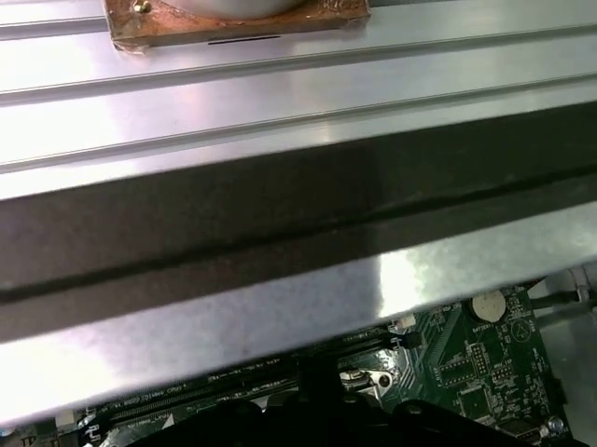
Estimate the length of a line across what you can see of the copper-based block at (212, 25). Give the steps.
Real size ≈ 14.3 cm
Edge pixels: (109, 25), (349, 25)
Apparent size = 349 − 109 = 240 px
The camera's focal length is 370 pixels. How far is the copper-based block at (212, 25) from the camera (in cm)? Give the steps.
Distance = focal length × real size / apparent size = 370 × 14.3 / 240 = 22.0 cm
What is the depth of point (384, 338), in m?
0.183
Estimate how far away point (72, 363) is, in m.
0.030
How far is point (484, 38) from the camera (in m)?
0.260
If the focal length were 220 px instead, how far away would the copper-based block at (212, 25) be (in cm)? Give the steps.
Distance = focal length × real size / apparent size = 220 × 14.3 / 240 = 13.1 cm
